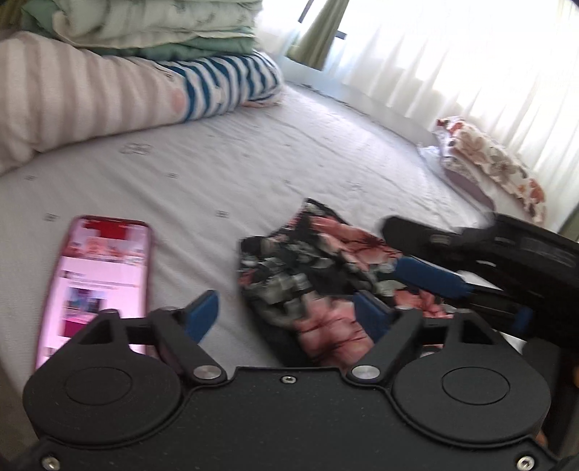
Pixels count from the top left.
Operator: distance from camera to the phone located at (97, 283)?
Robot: approx. 165 millimetres
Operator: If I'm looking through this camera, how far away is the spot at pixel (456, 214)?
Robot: approx. 746 millimetres
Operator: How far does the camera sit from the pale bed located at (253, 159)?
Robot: approx. 438 millimetres
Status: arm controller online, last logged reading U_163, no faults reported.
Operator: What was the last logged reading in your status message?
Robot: The last logged reading was U_163.
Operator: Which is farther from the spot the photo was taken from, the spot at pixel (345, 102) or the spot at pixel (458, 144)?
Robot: the spot at pixel (345, 102)
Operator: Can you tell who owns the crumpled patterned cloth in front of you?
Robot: No, I can't tell that.
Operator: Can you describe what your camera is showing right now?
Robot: My black gripper is over a pale bed with a crumpled dark and reddish cloth, a phone-like object with a pink face at the left, folded bedding at the upper left, and a light curtain behind.
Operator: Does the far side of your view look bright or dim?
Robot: It looks bright, with light coming through the pale curtain.
